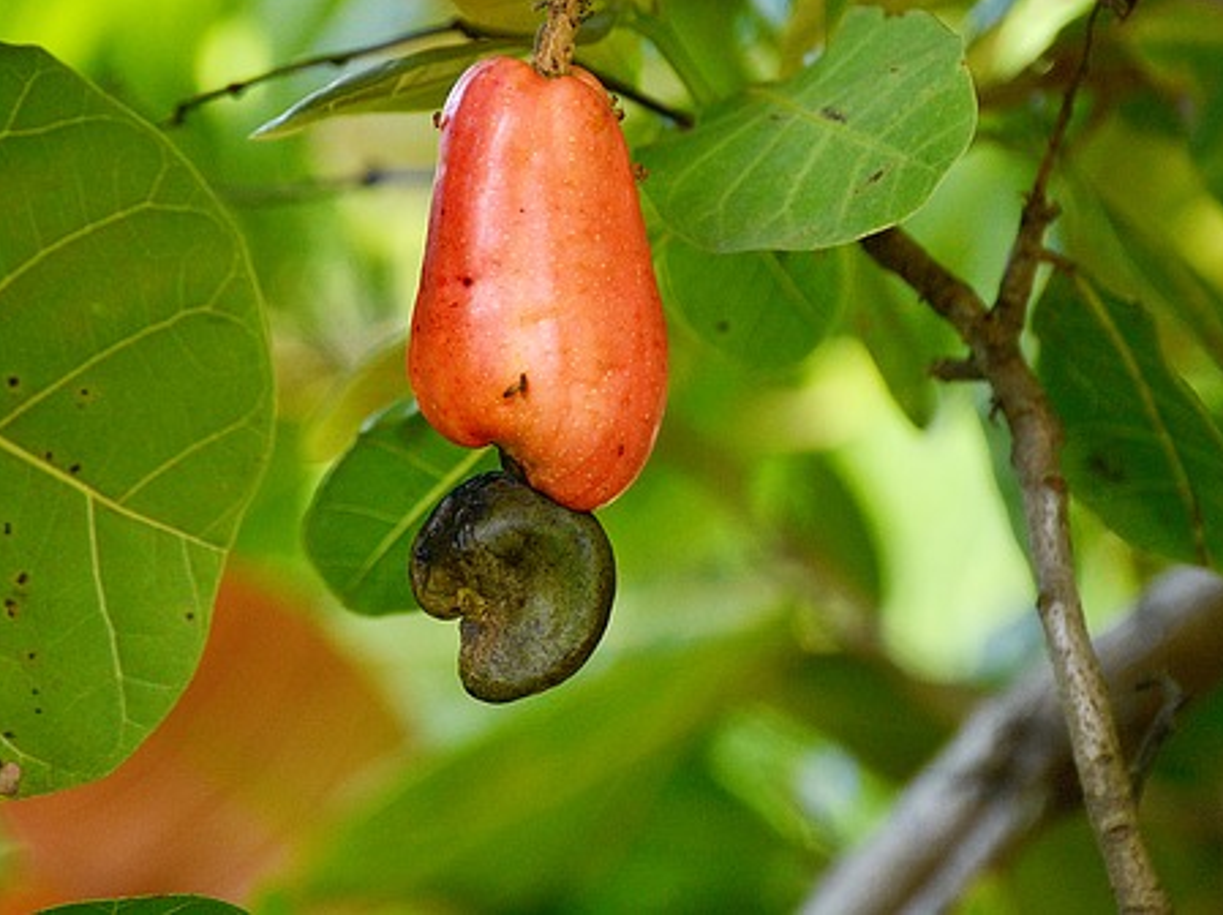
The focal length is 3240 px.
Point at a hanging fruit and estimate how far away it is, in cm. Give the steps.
Pixel: (540, 287)
Edges: (513, 58), (567, 505)
Span in pixels = sqrt((567 - 513)**2 + (505 - 58)**2) = 450 px
Real span ~ 7.1 cm
Depth = focal length * real span / span in pixels = 3240 * 7.1 / 450 = 51.1 cm
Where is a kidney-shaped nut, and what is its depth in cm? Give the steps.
Pixel: (513, 584)
Edges: (469, 480), (557, 684)
Span in pixels = sqrt((557 - 469)**2 + (684 - 480)**2) = 222 px
Real span ~ 3.5 cm
Depth = focal length * real span / span in pixels = 3240 * 3.5 / 222 = 51.1 cm
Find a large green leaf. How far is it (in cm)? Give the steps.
Pixel: (823, 142)
Edges: (665, 221), (965, 72)
Span in pixels = sqrt((965 - 665)**2 + (221 - 72)**2) = 335 px
Real span ~ 5.7 cm
Depth = focal length * real span / span in pixels = 3240 * 5.7 / 335 = 55.1 cm
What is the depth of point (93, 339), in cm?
58.0
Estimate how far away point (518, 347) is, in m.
0.506
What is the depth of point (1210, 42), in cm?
73.1
